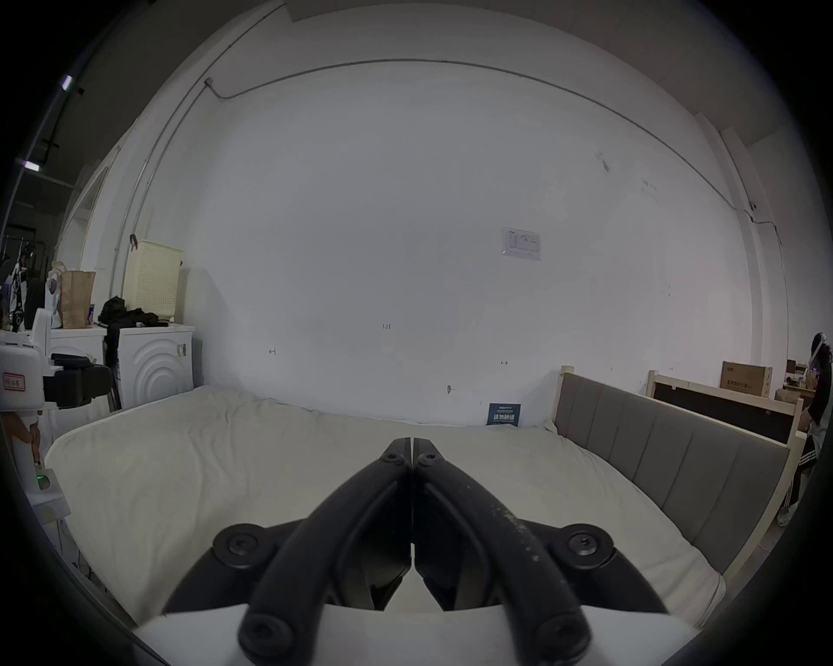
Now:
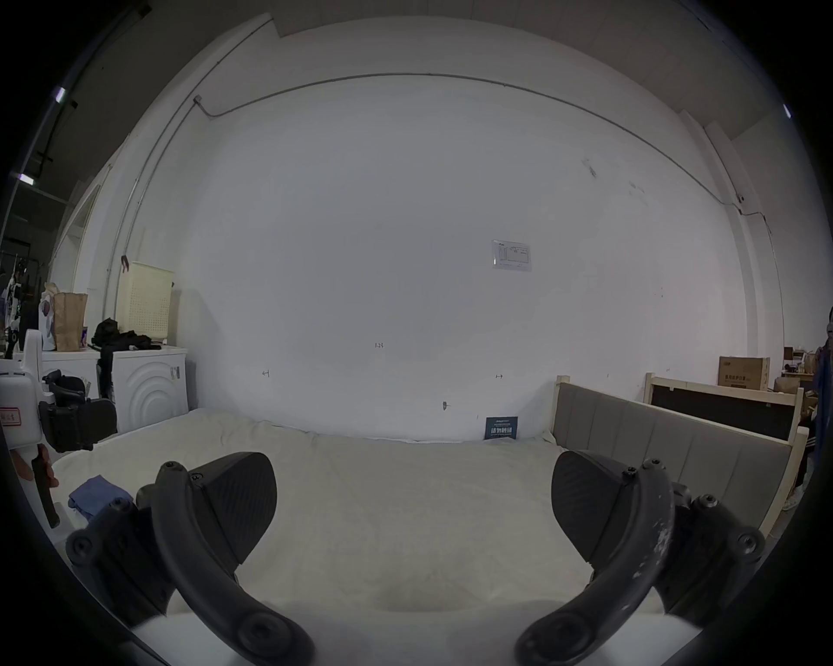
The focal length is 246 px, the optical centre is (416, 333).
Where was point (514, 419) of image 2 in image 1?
[517, 406]
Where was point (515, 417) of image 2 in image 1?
[518, 405]
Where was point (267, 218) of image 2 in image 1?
[278, 198]
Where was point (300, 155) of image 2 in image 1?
[312, 136]
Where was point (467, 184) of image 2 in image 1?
[480, 171]
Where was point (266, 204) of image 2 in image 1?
[278, 185]
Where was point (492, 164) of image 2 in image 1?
[505, 152]
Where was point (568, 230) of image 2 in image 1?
[578, 222]
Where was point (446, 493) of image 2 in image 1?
hidden
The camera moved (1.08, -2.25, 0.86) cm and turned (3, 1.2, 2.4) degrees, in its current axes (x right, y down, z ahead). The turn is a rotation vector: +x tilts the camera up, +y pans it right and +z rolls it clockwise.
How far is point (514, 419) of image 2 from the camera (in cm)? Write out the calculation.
In image 1: (517, 406)
Lens distortion: too large to triangulate
Depth by eye ≈ 119.0 cm
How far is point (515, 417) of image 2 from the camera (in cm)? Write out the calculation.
In image 1: (518, 405)
Lens distortion: too large to triangulate
Depth by eye ≈ 119.1 cm
